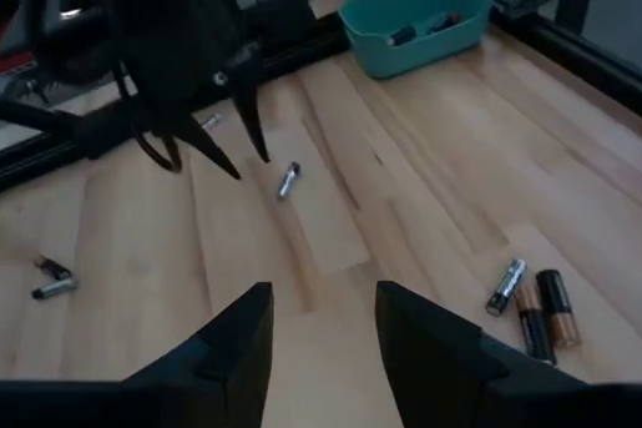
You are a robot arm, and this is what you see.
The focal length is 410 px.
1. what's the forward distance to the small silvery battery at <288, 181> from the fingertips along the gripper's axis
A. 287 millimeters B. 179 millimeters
A.
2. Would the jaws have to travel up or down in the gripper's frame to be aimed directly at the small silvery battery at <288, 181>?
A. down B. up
A.
